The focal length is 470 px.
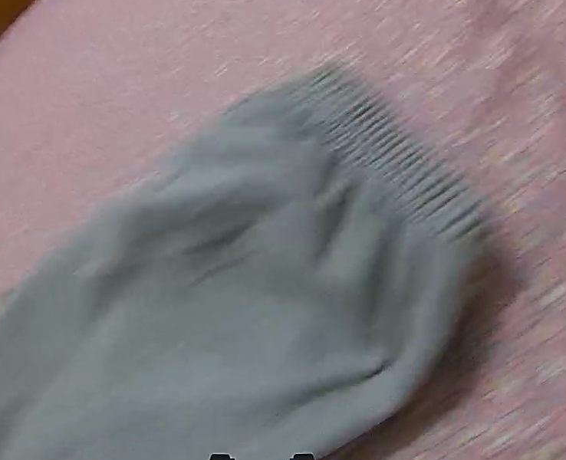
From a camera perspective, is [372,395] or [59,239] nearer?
[372,395]

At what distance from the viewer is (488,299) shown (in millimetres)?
158

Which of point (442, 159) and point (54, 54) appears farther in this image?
point (54, 54)

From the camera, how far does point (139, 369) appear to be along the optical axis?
0.708 feet

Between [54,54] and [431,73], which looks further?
[54,54]

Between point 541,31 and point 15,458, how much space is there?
39.9cm

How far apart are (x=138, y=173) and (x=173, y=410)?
0.183 m

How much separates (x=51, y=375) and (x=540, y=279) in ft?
0.862

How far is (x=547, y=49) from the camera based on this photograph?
0.199 meters

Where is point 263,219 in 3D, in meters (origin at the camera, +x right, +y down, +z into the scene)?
(-0.009, -0.005, 0.211)

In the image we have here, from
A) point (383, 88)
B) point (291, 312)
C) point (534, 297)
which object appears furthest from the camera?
point (383, 88)

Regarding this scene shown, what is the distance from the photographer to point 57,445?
0.227 meters

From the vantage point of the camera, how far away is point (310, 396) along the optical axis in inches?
6.52

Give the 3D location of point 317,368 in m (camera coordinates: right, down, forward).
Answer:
(0.013, 0.050, 0.168)

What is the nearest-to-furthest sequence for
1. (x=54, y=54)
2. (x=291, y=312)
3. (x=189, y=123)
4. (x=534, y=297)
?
1. (x=534, y=297)
2. (x=291, y=312)
3. (x=189, y=123)
4. (x=54, y=54)

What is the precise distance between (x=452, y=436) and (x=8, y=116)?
0.773 metres

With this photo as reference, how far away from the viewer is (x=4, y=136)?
617mm

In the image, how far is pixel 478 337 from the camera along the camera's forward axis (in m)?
0.154

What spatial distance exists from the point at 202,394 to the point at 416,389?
9.1 centimetres

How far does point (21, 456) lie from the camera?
24.1cm

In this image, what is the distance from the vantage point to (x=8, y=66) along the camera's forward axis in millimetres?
944

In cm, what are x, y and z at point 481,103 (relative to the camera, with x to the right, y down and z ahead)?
(9.1, -6.3, 20.2)

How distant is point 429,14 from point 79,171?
298 mm
